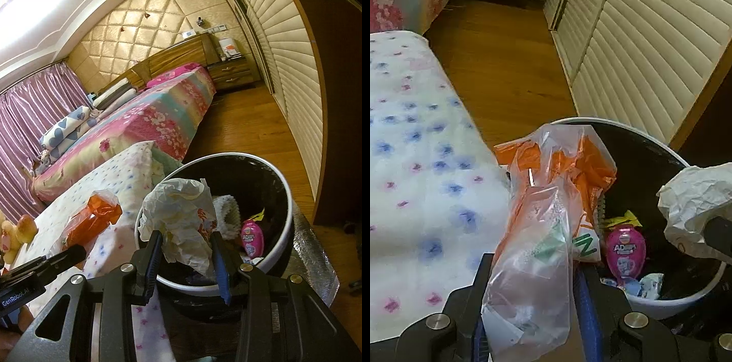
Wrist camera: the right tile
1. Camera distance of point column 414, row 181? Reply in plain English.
Point column 414, row 181 has a depth from the camera of 17.6 cm.
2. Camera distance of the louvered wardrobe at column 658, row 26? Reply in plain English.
Relative to the camera, the louvered wardrobe at column 658, row 26 sits at a depth of 71.4 cm.
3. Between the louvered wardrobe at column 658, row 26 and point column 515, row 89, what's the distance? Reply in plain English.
The distance of the louvered wardrobe at column 658, row 26 from point column 515, row 89 is about 65.9 cm.
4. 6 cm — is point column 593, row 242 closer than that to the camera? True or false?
False.
